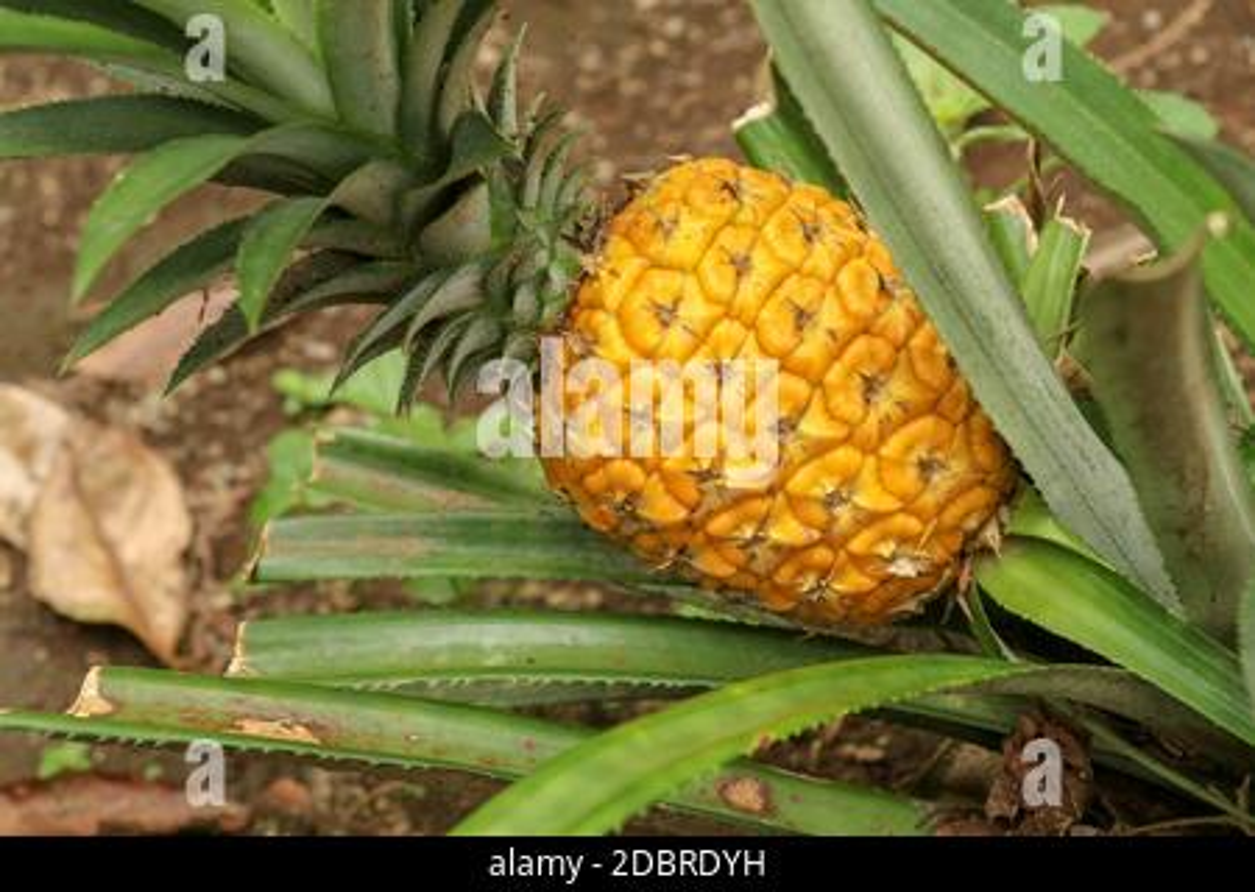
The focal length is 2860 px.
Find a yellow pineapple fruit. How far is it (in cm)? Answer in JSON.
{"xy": [835, 400], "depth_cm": 78.6}
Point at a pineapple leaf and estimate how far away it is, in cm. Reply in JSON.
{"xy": [648, 662], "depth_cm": 83.7}
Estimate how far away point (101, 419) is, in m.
1.224
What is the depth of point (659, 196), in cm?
80.4
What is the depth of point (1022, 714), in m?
0.847
